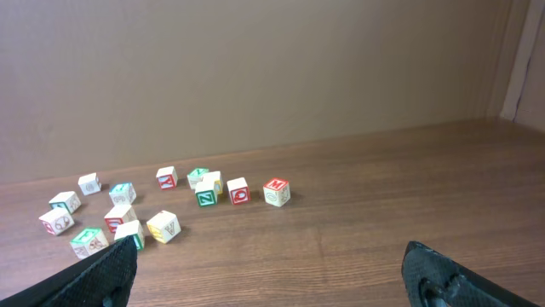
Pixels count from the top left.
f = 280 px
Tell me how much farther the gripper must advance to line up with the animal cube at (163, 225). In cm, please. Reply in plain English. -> Along the gripper's pointing direction, the animal cube at (163, 225) lies ahead of the fingertips by 23.2 cm.
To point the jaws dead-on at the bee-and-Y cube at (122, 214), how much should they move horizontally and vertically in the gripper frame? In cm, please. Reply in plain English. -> To center the bee-and-Y cube at (122, 214) on the tool axis, the gripper moves 22.5 cm left and 18.6 cm down.
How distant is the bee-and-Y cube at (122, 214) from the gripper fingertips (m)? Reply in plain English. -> The Euclidean distance from the gripper fingertips to the bee-and-Y cube at (122, 214) is 0.395 m.
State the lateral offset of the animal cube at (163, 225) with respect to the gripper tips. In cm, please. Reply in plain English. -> Lining my fingers up with the animal cube at (163, 225) takes a sideways move of 14.8 cm left.
